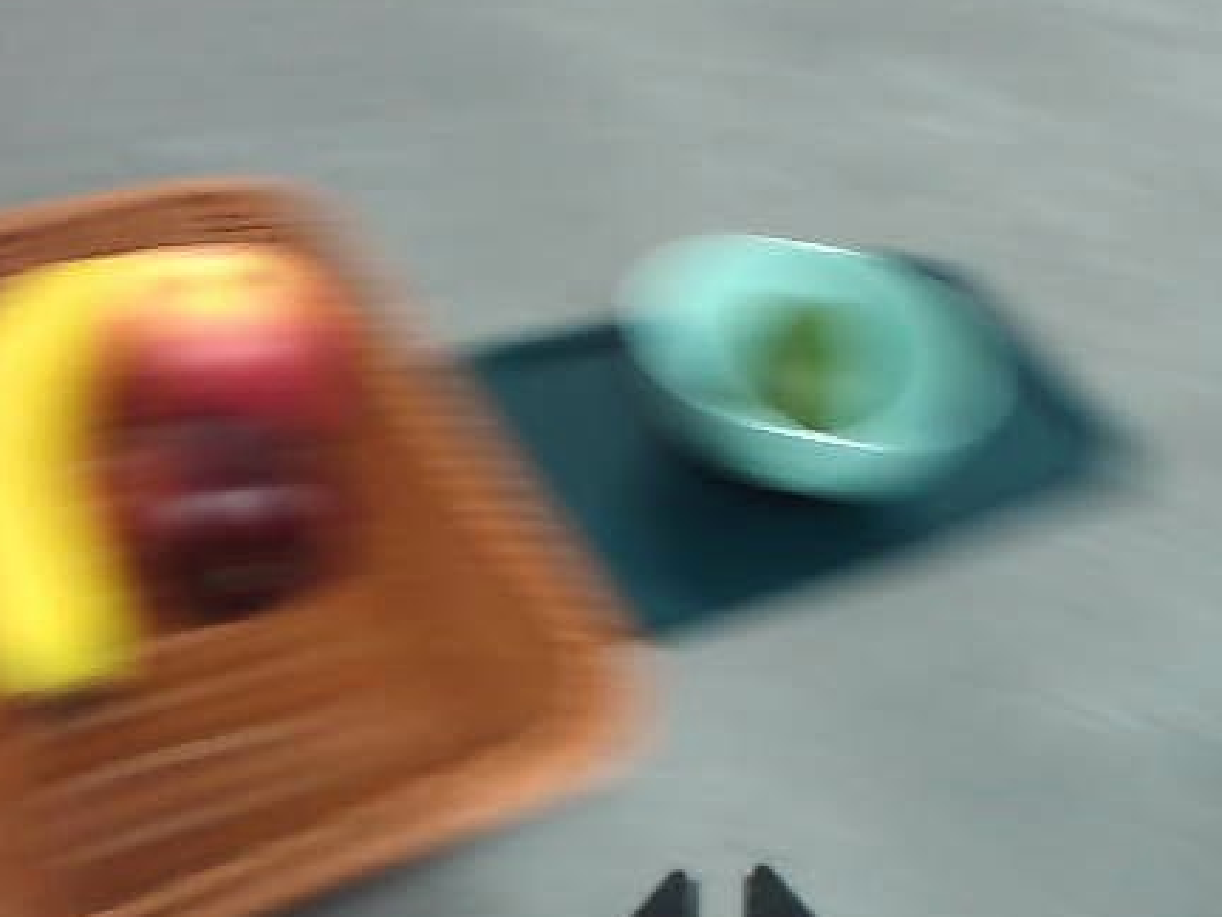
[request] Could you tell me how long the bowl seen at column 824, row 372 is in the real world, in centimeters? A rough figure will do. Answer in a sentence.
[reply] The longest side of the bowl seen at column 824, row 372 is approximately 17 cm.
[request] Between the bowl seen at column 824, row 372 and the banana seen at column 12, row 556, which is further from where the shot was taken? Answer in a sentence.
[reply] Of the banana seen at column 12, row 556 and the bowl seen at column 824, row 372, the one sitting further away is the bowl.
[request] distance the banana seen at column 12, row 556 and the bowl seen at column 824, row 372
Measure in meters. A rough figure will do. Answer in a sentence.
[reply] In the real scene, the banana seen at column 12, row 556 and the bowl seen at column 824, row 372 are separated by 0.28 m, point to point.
